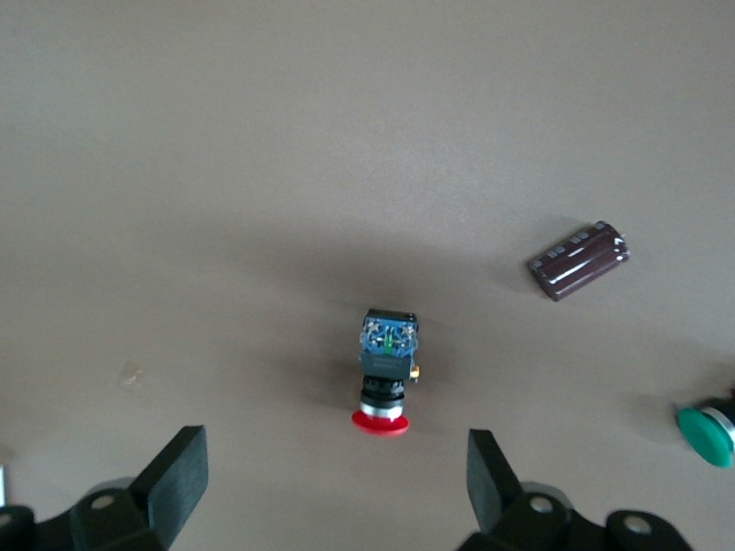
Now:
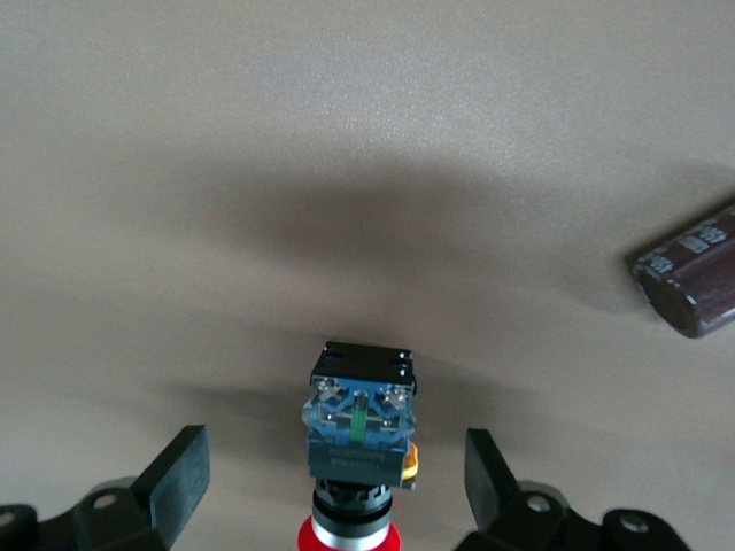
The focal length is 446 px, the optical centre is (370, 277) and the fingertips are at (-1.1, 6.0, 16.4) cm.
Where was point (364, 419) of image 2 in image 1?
[391, 341]
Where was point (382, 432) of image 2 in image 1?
[400, 349]
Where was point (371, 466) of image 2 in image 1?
[394, 367]
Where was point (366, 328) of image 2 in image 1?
[391, 300]
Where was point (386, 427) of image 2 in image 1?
[402, 346]
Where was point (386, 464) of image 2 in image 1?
[402, 366]
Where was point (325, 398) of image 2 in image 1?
[371, 330]
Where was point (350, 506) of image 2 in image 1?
[383, 390]
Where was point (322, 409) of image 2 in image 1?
[369, 336]
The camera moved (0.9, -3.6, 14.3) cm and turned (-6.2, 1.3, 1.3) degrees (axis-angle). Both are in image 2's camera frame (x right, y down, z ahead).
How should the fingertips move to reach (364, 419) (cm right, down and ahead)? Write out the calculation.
In image 1: (391, 341)
Lens distortion: small
Without the rotation = (391, 341) rotated by (6.2, -1.3, -1.3) degrees = (382, 292)
Parallax in y = 292 - 419 = -127 px
Pixels from centre = 292 - 277 = 15 px
Depth = (focal length × move down - pixels from centre × move ahead) / parallax = (446 × (-3.6) - 15 × 14.3) / (-127) = (-1605.6 - 214.5) / (-127) = -1820.1 / (-127) = 14.3 cm
Right of the camera = (x - centre x) × depth / focal length = (364 - 370) × 14.3 / 446 = -0.2 cm
Down from the camera = (y - centre y) × depth / focal length = (419 - 277) × 14.3 / 446 = 4.6 cm
From the fingertips = (right, down, depth) - fingertips = (-0.2, 4.6, 14.3) - (-1.1, 6.0, 16.4) = (0.9, -1.4, -2.1) cm
If I closed now, would that point be between the fingertips? maybe
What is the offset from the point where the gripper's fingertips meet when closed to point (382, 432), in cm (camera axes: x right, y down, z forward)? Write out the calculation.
In image 1: (400, 349)
Lens distortion: small
Without the rotation = (400, 349) rotated by (6.2, -1.3, -1.3) degrees = (391, 300)
Parallax in y = 300 - 432 = -132 px
Pixels from centre = 300 - 277 = 23 px
Depth = (focal length × move down - pixels from centre × move ahead) / parallax = (446 × (-3.6) - 23 × 14.3) / (-132) = (-1605.6 - 328.9) / (-132) = -1934.5 / (-132) = 14.7 cm
Right of the camera = (x - centre x) × depth / focal length = (382 - 370) × 14.7 / 446 = 0.4 cm
Down from the camera = (y - centre y) × depth / focal length = (432 - 277) × 14.7 / 446 = 5.1 cm
From the fingertips = (right, down, depth) - fingertips = (0.4, 5.1, 14.7) - (-1.1, 6.0, 16.4) = (1.5, -0.9, -1.7) cm
If I closed now, would that point be between the fingertips? yes
